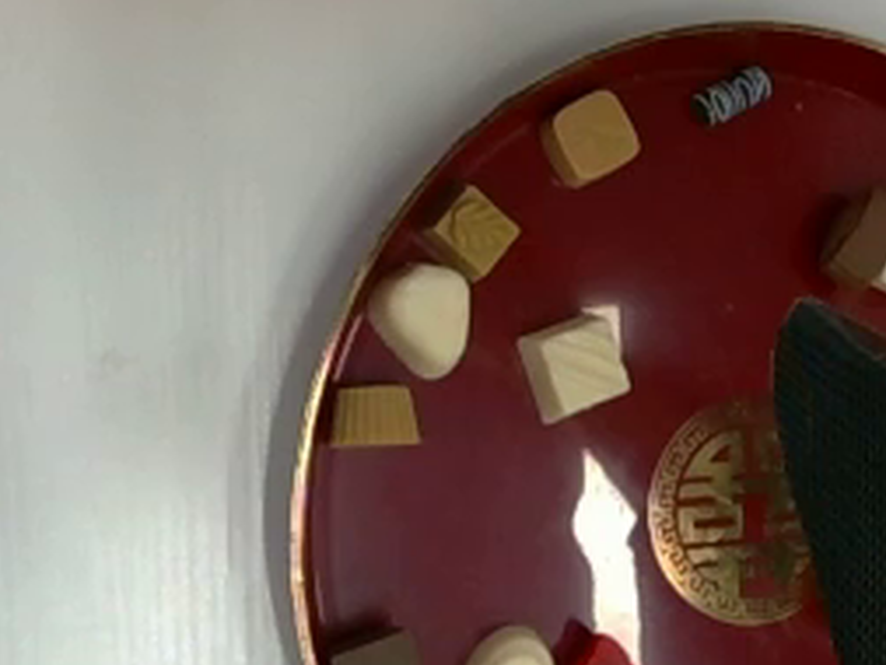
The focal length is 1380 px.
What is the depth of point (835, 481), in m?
0.13
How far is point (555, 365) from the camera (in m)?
0.40
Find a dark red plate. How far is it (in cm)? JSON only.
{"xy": [572, 530], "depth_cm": 41.4}
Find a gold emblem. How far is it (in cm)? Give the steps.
Position in the image: (719, 505)
Opposite edges: (697, 416), (749, 623)
Span in pixels = sqrt((749 - 697)**2 + (623 - 416)**2) = 213 px
Actual span ~ 6.6 cm
Distance = focal length * actual span / span in pixels = 1380 * 6.6 / 213 = 42.8 cm
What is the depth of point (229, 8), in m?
0.41
